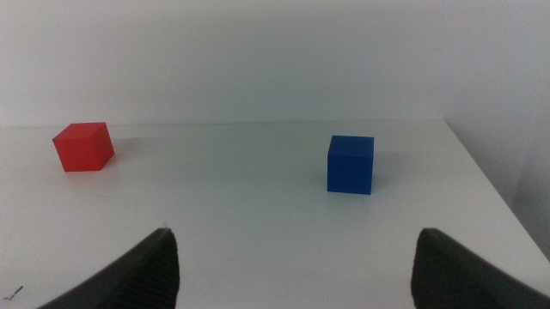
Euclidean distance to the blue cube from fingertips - 33.5 cm
